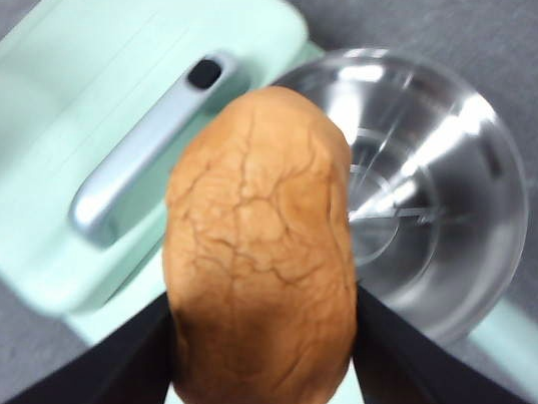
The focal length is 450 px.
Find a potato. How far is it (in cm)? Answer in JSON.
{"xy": [260, 284], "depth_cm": 9.7}
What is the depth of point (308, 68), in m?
0.24
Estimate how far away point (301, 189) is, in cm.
10.2
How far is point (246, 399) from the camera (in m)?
0.10
